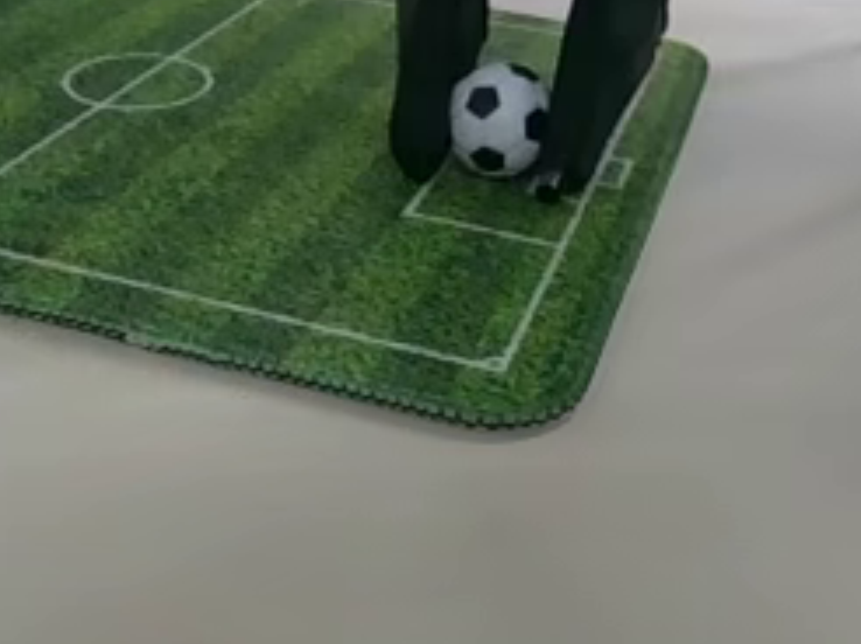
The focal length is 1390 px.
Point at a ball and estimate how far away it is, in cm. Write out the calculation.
Pixel: (502, 124)
Opposite edges: (487, 174), (505, 64)
Apparent span = √((505 - 487)² + (174 - 64)²) = 111 px
Physical span ≈ 2.1 cm
Depth = focal length · physical span / apparent span = 1390 · 2.1 / 111 = 26.3 cm
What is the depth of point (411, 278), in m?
0.230
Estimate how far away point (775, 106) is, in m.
0.318
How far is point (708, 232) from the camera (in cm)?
25.6
